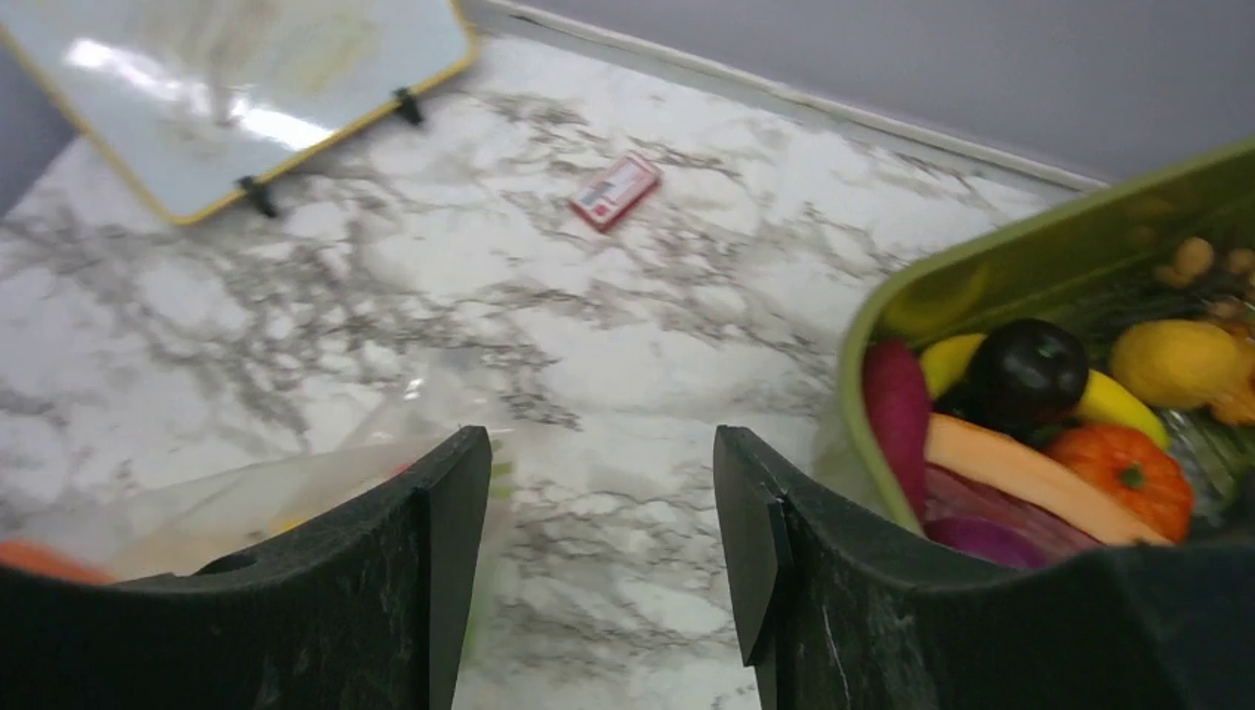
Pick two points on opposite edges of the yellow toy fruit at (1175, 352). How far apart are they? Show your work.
Real span ≈ 5.4 cm
Edge pixels: (1175, 320), (1175, 407)
Span in the image = 407 - 320 = 87 px
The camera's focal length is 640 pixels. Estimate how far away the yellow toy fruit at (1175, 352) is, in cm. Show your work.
Depth = focal length × real span / span in the image = 640 × 5.4 / 87 = 39.7 cm
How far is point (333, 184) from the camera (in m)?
0.55
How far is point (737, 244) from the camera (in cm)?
51.7
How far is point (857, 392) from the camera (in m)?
0.29
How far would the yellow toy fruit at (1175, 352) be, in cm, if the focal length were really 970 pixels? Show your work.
Depth = focal length × real span / span in the image = 970 × 5.4 / 87 = 60.2 cm
